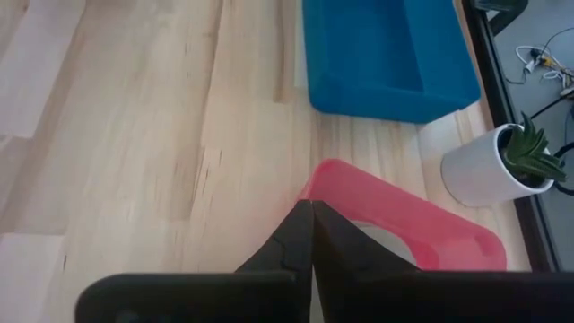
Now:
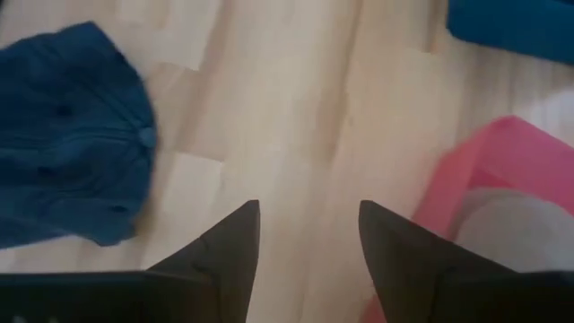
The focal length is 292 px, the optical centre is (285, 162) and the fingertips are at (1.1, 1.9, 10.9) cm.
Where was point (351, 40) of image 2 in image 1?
[205, 94]
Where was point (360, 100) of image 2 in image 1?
[216, 152]
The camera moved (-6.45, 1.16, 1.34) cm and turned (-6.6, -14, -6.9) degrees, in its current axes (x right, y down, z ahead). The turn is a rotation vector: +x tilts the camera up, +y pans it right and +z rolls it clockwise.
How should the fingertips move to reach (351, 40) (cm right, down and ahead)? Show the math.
Match in image 1: (205, 94)
Lens distortion: small
Without the rotation = (205, 94) rotated by (6.6, 14, 6.9) degrees = (287, 55)
Disparity in x = 287 − 351 = -64 px
Pixels from centre = 287 − 285 = 2 px
Depth = (focal length × move right − pixels from centre × move ahead) ÷ disparity = (292 × (-6.45) − 2 × 1.34) ÷ (-64) = (-1883.4 − 2.68) ÷ (-64) = -1886.08 ÷ (-64) = 29.5 cm
Right of the camera = (x − centre x) × depth ÷ focal length = (351 − 285) × 29.5 ÷ 292 = 6.7 cm
Down from the camera = (y − centre y) × depth ÷ focal length = (40 − 162) × 29.5 ÷ 292 = -12.3 cm
Offset = (right, down, depth) − fingertips = (6.7, -12.3, 29.5) − (1.1, 1.9, 10.9) = (5.6, -14.2, 18.6) cm
If I closed now, would that point be between the fingertips? no
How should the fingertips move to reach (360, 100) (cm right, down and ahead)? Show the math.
Match in image 1: (216, 152)
Lens distortion: small
Without the rotation = (216, 152) rotated by (6.6, 14, 6.9) degrees = (292, 115)
Disparity in x = 292 − 360 = -68 px
Pixels from centre = 292 − 285 = 7 px
Depth = (focal length × move right − pixels from centre × move ahead) ÷ disparity = (292 × (-6.45) − 7 × 1.34) ÷ (-68) = (-1883.4 − 9.38) ÷ (-68) = -1892.78 ÷ (-68) = 27.8 cm
Right of the camera = (x − centre x) × depth ÷ focal length = (360 − 285) × 27.8 ÷ 292 = 7.1 cm
Down from the camera = (y − centre y) × depth ÷ focal length = (100 − 162) × 27.8 ÷ 292 = -5.9 cm
Offset = (right, down, depth) − fingertips = (7.1, -5.9, 27.8) − (1.1, 1.9, 10.9) = (6.0, -7.8, 16.9) cm
If I closed now, would that point be between the fingertips? no
